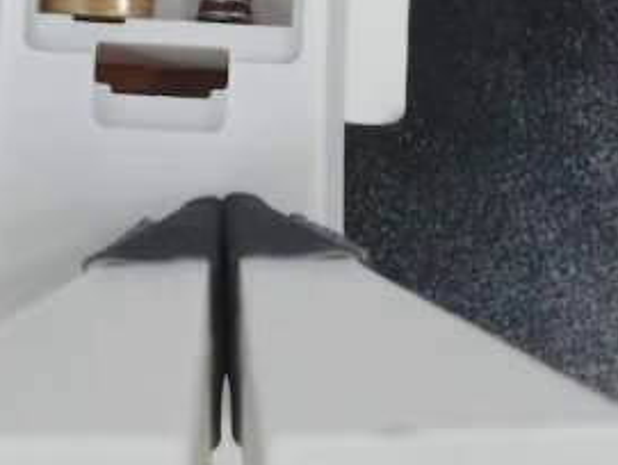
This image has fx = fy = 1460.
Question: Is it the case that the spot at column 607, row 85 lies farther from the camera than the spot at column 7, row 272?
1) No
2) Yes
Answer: 2) Yes

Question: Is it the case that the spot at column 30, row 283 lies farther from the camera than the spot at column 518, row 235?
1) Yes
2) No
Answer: 2) No

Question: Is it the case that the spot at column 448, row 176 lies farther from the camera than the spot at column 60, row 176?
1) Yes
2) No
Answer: 1) Yes

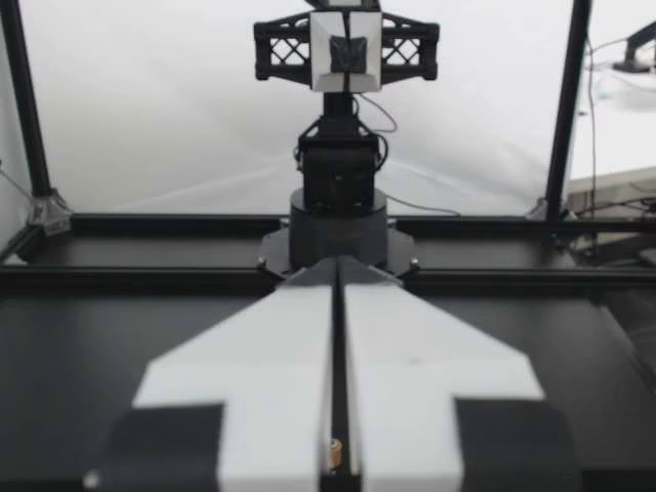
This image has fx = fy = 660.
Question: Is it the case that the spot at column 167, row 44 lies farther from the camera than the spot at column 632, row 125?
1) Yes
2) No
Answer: 2) No

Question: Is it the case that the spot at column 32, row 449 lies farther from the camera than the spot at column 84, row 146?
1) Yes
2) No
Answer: 2) No

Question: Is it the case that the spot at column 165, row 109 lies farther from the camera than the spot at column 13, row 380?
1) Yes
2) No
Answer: 1) Yes

